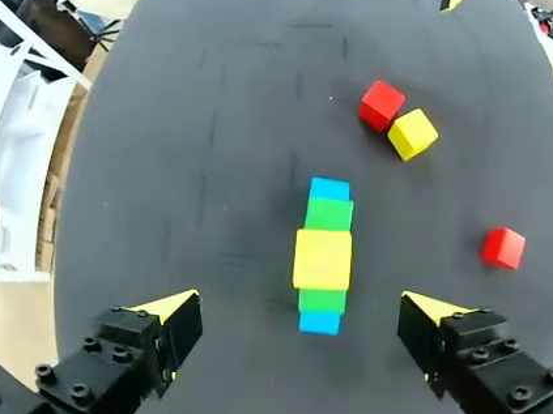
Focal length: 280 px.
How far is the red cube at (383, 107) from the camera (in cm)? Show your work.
Physical size ≈ 3.1 cm
Edge pixels: (365, 95), (395, 115)
Size in pixels = √((395 - 365)² + (115 - 95)²) = 36 px
Distance = focal length · physical size / size in pixels = 280 · 3.1 / 36 = 24.1 cm
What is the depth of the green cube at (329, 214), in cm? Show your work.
Physical size ≈ 2.9 cm
Edge pixels: (307, 212), (351, 217)
Size in pixels = √((351 - 307)² + (217 - 212)²) = 44 px
Distance = focal length · physical size / size in pixels = 280 · 2.9 / 44 = 18.5 cm
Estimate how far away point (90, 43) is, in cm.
124.0
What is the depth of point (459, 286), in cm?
21.8
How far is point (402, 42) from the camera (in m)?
0.272
